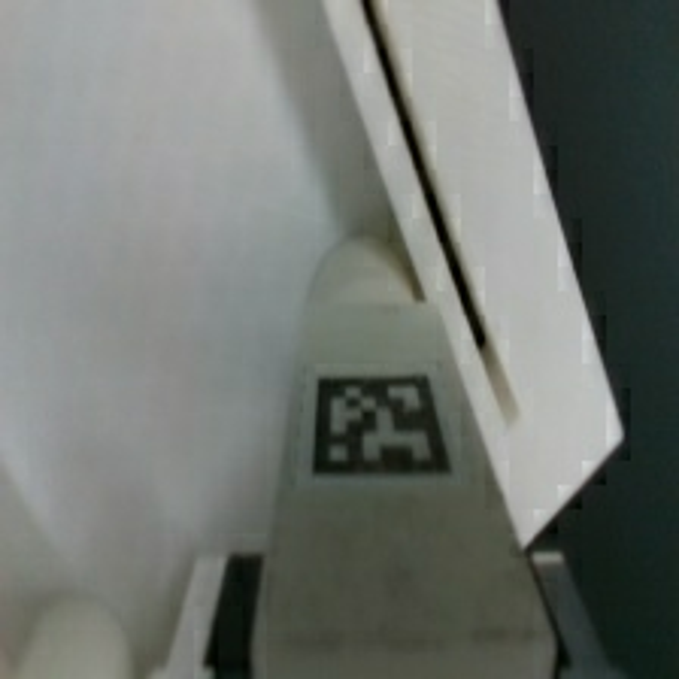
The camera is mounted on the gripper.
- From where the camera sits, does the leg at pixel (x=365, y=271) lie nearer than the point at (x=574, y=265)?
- yes
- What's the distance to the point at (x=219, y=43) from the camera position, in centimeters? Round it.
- 13 centimeters
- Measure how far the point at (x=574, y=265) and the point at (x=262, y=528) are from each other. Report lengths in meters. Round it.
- 0.11 meters
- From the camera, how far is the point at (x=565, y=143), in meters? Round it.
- 0.14 meters
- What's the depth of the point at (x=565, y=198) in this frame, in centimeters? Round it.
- 14 centimeters
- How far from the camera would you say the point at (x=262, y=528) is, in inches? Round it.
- 6 inches
